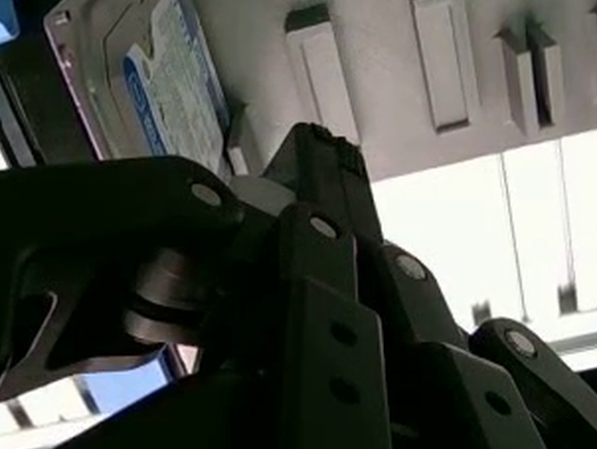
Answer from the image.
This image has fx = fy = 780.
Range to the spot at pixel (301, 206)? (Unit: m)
I'd say 0.124 m.
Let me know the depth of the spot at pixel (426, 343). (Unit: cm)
The depth is 10.6 cm.
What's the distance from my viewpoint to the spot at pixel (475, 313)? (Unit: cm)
Close to 37.4 cm.
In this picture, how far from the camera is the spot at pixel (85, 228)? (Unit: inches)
About 3.8 in from the camera.
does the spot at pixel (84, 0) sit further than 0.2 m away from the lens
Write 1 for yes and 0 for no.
0
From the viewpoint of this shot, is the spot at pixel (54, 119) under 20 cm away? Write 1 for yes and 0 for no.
1
